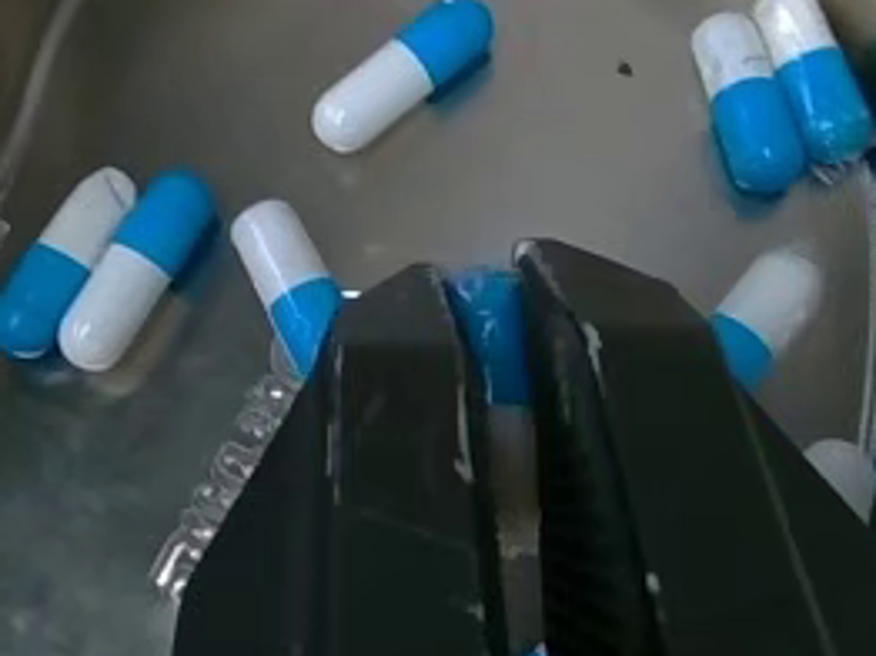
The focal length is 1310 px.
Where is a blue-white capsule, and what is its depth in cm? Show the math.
Pixel: (446, 41)
Opposite edges: (318, 137), (486, 11)
Span in the image = sqrt((486 - 318)^2 + (137 - 11)^2) = 210 px
Real span: about 2.3 cm
Depth = focal length * real span / span in the image = 1310 * 2.3 / 210 = 14.3 cm
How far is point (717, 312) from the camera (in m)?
0.13
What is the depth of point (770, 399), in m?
0.12
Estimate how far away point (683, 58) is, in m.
0.14
